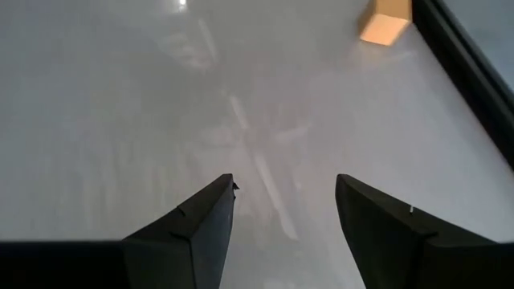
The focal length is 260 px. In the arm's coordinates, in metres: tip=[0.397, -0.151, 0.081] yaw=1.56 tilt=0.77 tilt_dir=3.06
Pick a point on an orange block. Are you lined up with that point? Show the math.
Orange block: at (385, 25)
Spot straight below the gripper: (262, 216)
Error right in the image: about 0.105 m
Error up in the image: about 0.158 m
Image right, in the arm's axes = (cos(yaw), sin(yaw)) = (cos(1.56), sin(1.56)) = (0.011, 1.000)
Image up, in the arm's axes = (-sin(yaw), cos(yaw)) = (-1.000, 0.011)
Move = error right * image right + error up * image up = 0.105 * (0.011, 1.000) + 0.158 * (-1.000, 0.011) = (-0.157, 0.107) m
New position = tip + move = (0.397, -0.151) + (-0.157, 0.107) = (0.240, -0.044) m
Length of the move = sqrt((-0.157)^2 + 0.107^2) = 0.190 m
Lined up (within 0.02 m)? 0.190 >= 0.02, so no
